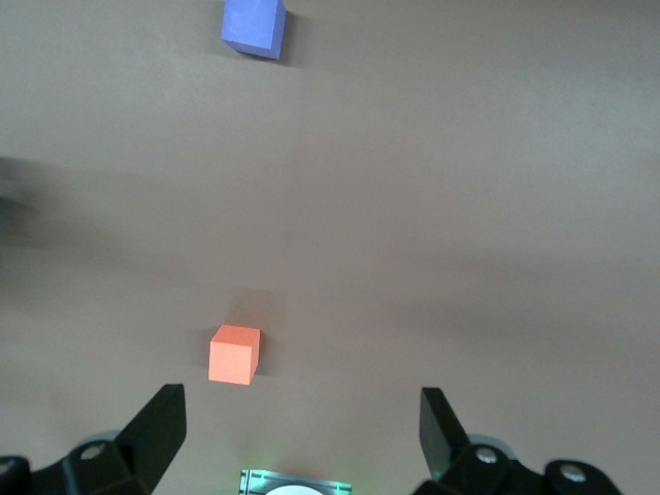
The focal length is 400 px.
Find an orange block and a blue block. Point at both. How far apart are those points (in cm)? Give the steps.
Orange block: pixel (234, 344), depth ≈ 57.0 cm
Blue block: pixel (253, 23), depth ≈ 45.8 cm
Gap across the image ≈ 40.1 cm
Depth gap = 57.0 - 45.8 = 11.2 cm
Total distance = sqrt(gap across the image^2 + depth gap^2) = sqrt(40.1^2 + 11.2^2) = 41.6 cm
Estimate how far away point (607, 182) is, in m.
0.554
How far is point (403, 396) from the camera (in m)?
0.646
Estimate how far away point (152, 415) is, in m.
0.124
